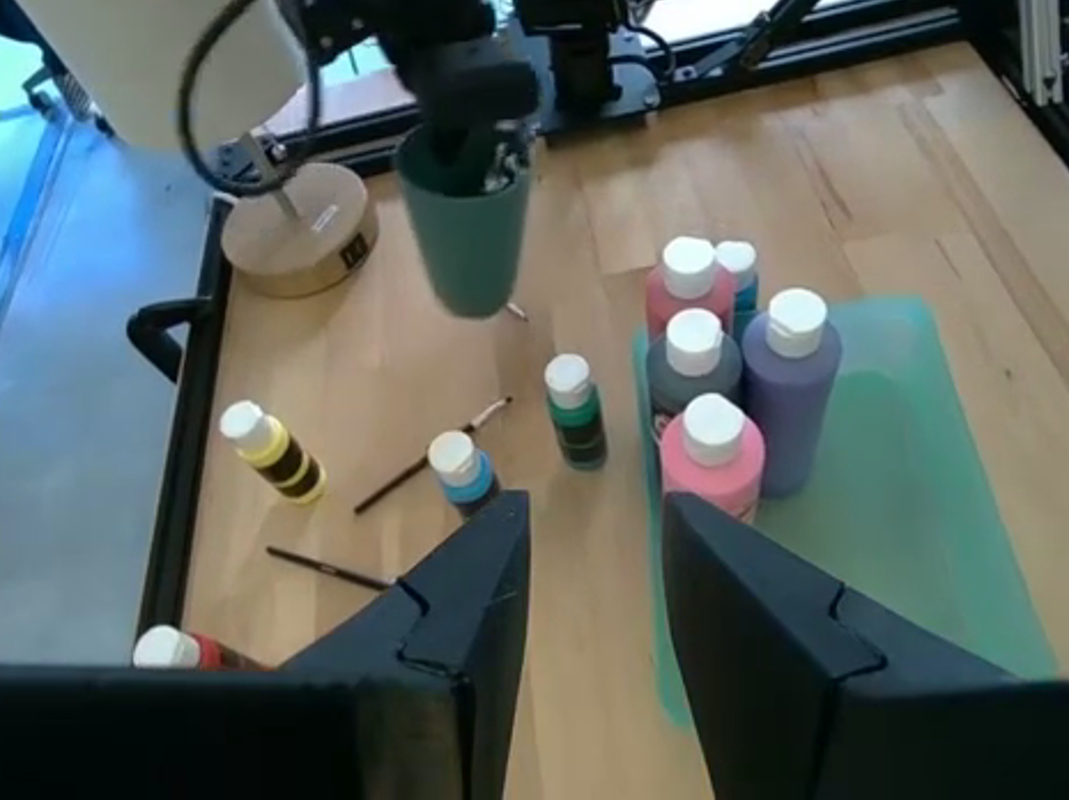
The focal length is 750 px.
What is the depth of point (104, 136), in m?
2.444
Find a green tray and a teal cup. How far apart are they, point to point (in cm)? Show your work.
Green tray: pixel (893, 522), depth: about 45.8 cm
Teal cup: pixel (467, 224), depth: about 44.5 cm
Gap in the image plane: about 31.8 cm
Depth gap = 45.8 - 44.5 = 1.3 cm
Distance = sqrt(gap in the image plane^2 + depth gap^2) = sqrt(31.8^2 + 1.3^2) = 31.8 cm
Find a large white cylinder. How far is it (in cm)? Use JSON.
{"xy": [120, 21], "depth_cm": 44.3}
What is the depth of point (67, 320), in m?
1.985
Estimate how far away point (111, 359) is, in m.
1.872
